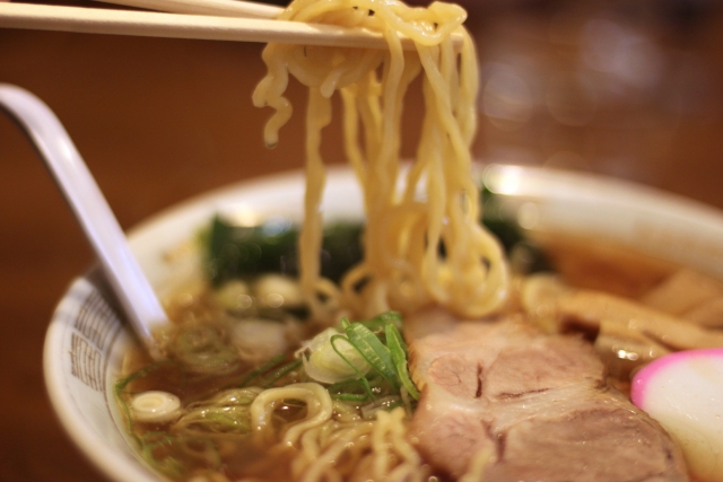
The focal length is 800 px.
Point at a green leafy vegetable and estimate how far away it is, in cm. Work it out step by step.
Pixel: (400, 358)
Edges: (389, 323), (415, 399)
Size in pixels = √((415 - 389)² + (399 - 323)²) = 80 px
Real size ≈ 2.2 cm
Depth = focal length × real size / size in pixels = 800 × 2.2 / 80 = 22.0 cm
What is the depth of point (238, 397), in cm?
21.9
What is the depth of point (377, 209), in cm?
25.0
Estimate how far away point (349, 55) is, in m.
0.22
